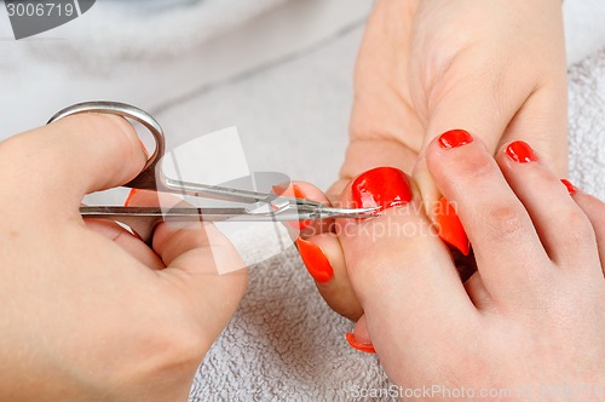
width check, the scissors handle ring at (130, 114) vs 10 mm: is it wider
Options: No | Yes
=> Yes
What's the distance from my viewpoint to the scissors handle ring at (130, 114)?
Options: 1383 mm | 297 mm | 641 mm
=> 297 mm
How far back from the lens is the metal scissors at (199, 189)?
Options: 194 mm | 311 mm | 121 mm
=> 311 mm
Looking at this picture, how long is the metal scissors at (199, 189)?
Options: 91 mm | 174 mm
=> 91 mm
